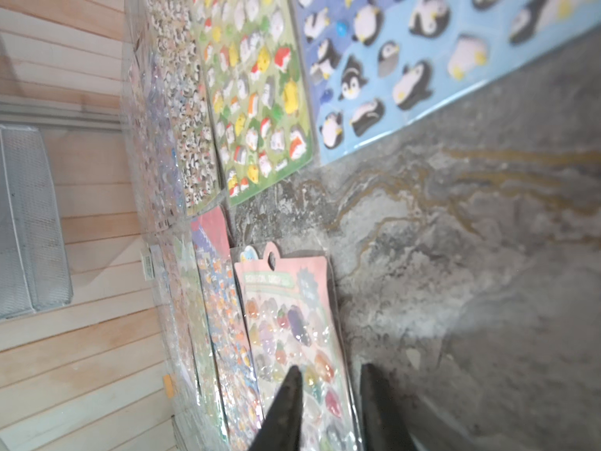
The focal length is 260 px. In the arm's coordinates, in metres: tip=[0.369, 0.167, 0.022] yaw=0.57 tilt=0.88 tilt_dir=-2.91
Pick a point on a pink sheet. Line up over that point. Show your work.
Pink sheet: at (291, 317)
Going straight down, the gripper lands at: (356, 367)
Offset right in the picture ≈ -0.046 m
Offset up in the picture ≈ 0.001 m
Picture right, in the arm's axes = (cos(yaw), sin(yaw)) = (cos(0.57), sin(0.57)) = (0.842, 0.540)
Picture up, in the arm's axes = (-sin(yaw), cos(yaw)) = (-0.540, 0.842)
Move = offset right × picture right + offset up × picture up = -0.046 × (0.842, 0.540) + 0.001 × (-0.540, 0.842) = (-0.039, -0.024) m
Goal = tip + move = (0.369, 0.167) + (-0.039, -0.024) = (0.330, 0.143) m
Distance to move = √((-0.039)² + (-0.024)²) = 0.046 m
Lined up already (within 0.02 m)? 0.046 ≥ 0.02, so no
